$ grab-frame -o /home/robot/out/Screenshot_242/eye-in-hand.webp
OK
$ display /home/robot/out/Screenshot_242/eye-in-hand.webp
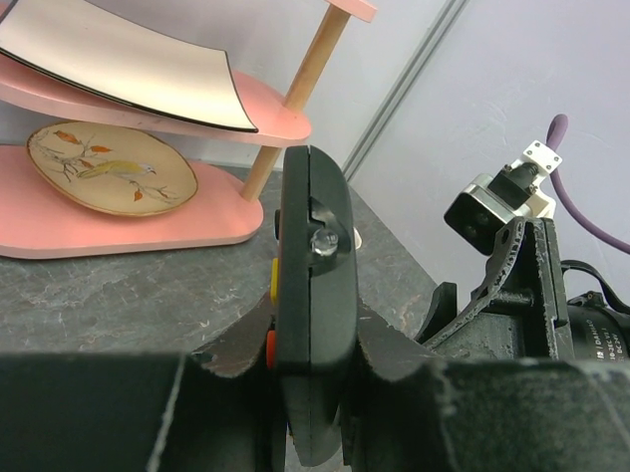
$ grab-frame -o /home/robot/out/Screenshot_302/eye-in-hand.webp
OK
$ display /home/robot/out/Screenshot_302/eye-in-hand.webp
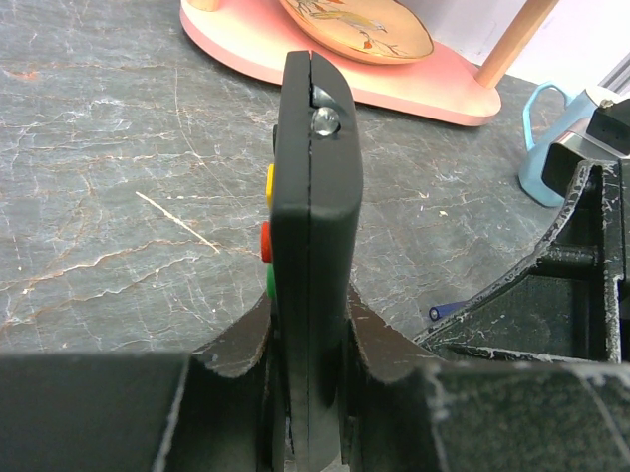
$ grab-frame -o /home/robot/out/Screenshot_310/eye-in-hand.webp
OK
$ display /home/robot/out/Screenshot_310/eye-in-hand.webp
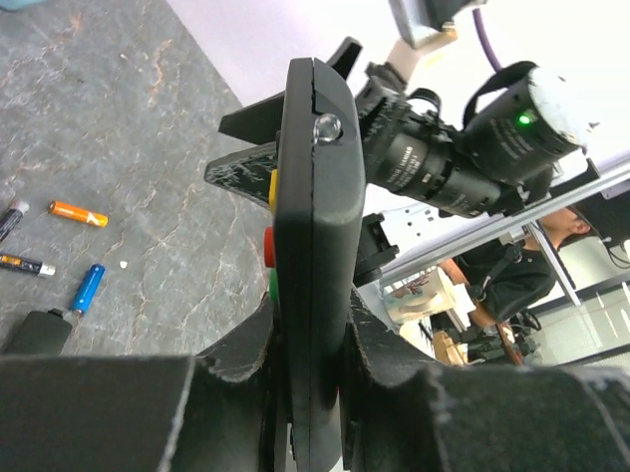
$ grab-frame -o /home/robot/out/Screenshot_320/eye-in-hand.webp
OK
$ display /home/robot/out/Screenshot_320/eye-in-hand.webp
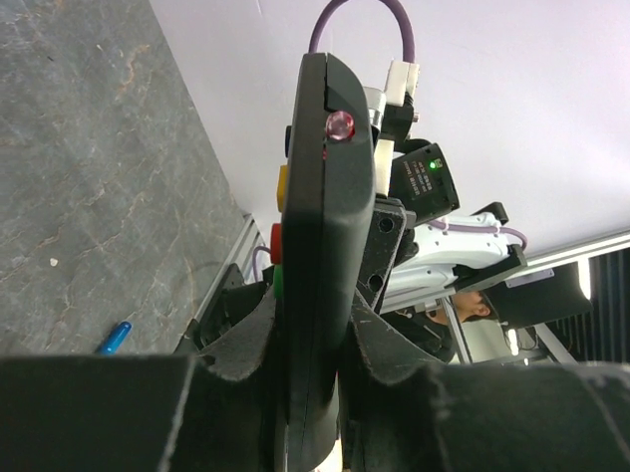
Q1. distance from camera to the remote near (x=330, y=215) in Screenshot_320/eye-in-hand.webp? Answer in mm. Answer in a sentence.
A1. The distance between the lens and the remote near (x=330, y=215) in Screenshot_320/eye-in-hand.webp is 60 mm.

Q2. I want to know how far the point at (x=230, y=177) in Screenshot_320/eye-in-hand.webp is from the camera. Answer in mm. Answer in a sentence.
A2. The camera is separated from the point at (x=230, y=177) in Screenshot_320/eye-in-hand.webp by 787 mm.

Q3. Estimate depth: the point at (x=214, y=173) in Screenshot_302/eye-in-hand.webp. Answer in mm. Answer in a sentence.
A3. The distance between the lens and the point at (x=214, y=173) in Screenshot_302/eye-in-hand.webp is 292 mm.

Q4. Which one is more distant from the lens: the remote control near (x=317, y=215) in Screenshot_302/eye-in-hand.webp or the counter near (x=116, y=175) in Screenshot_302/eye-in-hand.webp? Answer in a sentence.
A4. Checking the remote control near (x=317, y=215) in Screenshot_302/eye-in-hand.webp against the counter near (x=116, y=175) in Screenshot_302/eye-in-hand.webp, the farther from the camera turns out to be the counter.

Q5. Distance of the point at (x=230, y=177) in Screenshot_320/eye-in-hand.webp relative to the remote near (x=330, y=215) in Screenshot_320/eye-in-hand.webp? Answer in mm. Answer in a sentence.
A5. The vector from the remote near (x=330, y=215) in Screenshot_320/eye-in-hand.webp to the point at (x=230, y=177) in Screenshot_320/eye-in-hand.webp has a length of 755 mm.

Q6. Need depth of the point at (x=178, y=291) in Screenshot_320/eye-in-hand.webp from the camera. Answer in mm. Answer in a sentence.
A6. The image puts the point at (x=178, y=291) in Screenshot_320/eye-in-hand.webp at a depth of 469 mm.

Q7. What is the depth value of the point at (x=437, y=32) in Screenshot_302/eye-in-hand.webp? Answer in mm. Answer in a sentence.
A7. The distance between the camera and the point at (x=437, y=32) in Screenshot_302/eye-in-hand.webp comes out to 614 mm.

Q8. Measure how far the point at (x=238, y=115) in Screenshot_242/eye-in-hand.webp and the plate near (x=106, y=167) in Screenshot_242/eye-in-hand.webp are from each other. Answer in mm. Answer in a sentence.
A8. Going straight from the point at (x=238, y=115) in Screenshot_242/eye-in-hand.webp to the plate near (x=106, y=167) in Screenshot_242/eye-in-hand.webp covers 226 mm.

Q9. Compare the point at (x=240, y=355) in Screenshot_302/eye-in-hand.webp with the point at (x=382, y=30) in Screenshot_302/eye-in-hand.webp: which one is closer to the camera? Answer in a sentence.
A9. Depth-wise, of the point at (x=240, y=355) in Screenshot_302/eye-in-hand.webp and the point at (x=382, y=30) in Screenshot_302/eye-in-hand.webp, the nearer is the point at (x=240, y=355) in Screenshot_302/eye-in-hand.webp.

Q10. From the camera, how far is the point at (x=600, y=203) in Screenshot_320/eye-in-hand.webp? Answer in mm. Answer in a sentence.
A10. In camera coordinates, the point at (x=600, y=203) in Screenshot_320/eye-in-hand.webp has a depth of 808 mm.

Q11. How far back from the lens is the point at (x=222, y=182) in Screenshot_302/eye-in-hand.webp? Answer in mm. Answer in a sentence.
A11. The point at (x=222, y=182) in Screenshot_302/eye-in-hand.webp appears at a camera distance of 289 mm.

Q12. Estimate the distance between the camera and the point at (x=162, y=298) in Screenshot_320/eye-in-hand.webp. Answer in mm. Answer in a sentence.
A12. The camera depth at the point at (x=162, y=298) in Screenshot_320/eye-in-hand.webp is 432 mm.

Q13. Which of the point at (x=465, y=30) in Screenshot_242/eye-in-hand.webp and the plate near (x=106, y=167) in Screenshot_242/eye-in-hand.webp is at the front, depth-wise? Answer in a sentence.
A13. Looking at the point at (x=465, y=30) in Screenshot_242/eye-in-hand.webp and the plate near (x=106, y=167) in Screenshot_242/eye-in-hand.webp, the camera sits closer to the plate near (x=106, y=167) in Screenshot_242/eye-in-hand.webp.

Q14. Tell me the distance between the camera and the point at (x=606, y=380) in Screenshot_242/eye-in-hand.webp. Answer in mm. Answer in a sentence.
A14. The range from the camera to the point at (x=606, y=380) in Screenshot_242/eye-in-hand.webp is 34 mm.

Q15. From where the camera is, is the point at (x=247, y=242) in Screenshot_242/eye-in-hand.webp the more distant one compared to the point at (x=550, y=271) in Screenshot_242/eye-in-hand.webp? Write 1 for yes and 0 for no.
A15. 1

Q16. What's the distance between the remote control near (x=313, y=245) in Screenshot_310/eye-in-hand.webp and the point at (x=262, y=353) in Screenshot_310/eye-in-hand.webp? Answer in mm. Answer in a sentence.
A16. Measured in 3D, the distance from the remote control near (x=313, y=245) in Screenshot_310/eye-in-hand.webp to the point at (x=262, y=353) in Screenshot_310/eye-in-hand.webp is 29 mm.

